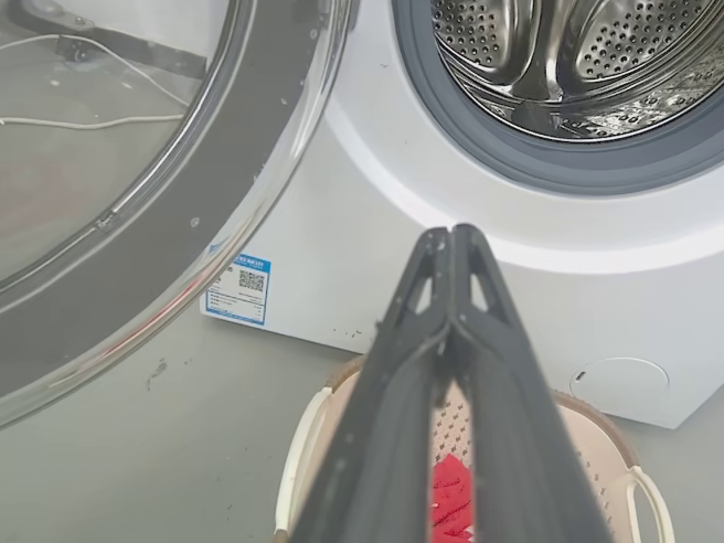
the spot at <549, 11> z distance from camera:
712 mm
camera depth of the spot at <360, 264>:
570 mm
point-to-point distance the spot at <4, 276>–the spot at <387, 216>:
306 mm
the spot at <163, 496> distance from viewpoint:
574 mm
